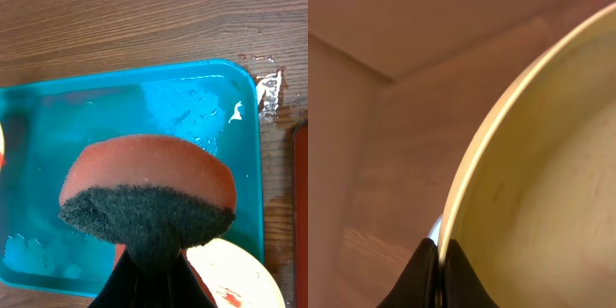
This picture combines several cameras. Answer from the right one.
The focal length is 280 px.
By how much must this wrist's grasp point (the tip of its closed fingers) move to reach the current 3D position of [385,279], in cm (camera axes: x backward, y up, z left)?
(-39.2, -19.1, 12.9)

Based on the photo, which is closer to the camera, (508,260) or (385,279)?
(508,260)

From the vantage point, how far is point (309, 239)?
60.2cm

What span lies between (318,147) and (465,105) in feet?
1.245

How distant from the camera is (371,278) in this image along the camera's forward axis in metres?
0.519

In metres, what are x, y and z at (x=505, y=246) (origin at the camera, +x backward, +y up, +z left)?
(-0.110, -0.036, -0.017)

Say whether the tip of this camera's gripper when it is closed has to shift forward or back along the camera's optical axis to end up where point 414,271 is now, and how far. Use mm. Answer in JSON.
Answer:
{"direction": "back", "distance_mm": 26}

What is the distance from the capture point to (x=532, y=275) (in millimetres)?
117

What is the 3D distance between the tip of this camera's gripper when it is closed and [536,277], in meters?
0.049

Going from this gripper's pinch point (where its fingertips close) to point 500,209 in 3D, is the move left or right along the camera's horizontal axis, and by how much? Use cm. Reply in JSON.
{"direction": "right", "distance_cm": 2.3}

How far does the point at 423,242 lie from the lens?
8.9 centimetres

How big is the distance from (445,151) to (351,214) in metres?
0.348

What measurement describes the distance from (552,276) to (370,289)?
49.2cm

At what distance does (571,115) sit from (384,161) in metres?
0.562

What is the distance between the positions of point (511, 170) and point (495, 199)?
12mm

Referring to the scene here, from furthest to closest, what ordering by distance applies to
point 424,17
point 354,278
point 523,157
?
point 354,278, point 424,17, point 523,157

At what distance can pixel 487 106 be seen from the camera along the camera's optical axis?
43.6 cm

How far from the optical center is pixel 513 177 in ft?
0.350

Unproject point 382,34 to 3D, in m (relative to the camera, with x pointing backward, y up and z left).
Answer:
(-0.532, 0.234, 0.155)

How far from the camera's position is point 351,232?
0.635 meters

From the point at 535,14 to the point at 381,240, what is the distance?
475mm

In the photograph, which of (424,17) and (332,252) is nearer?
(424,17)

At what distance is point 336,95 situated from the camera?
665 millimetres

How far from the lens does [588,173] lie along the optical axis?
120mm

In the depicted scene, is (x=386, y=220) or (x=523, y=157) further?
(x=386, y=220)

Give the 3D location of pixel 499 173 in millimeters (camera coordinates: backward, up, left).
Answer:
(-103, -7, -13)

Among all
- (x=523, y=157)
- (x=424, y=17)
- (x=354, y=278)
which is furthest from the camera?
(x=354, y=278)
